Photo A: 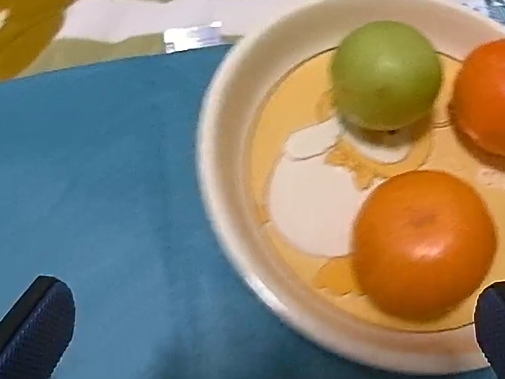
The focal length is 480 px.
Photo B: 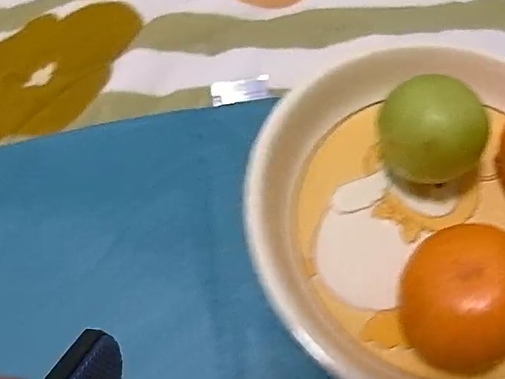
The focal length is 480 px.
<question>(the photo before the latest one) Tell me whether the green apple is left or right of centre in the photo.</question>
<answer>right</answer>
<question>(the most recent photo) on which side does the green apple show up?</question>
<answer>right</answer>
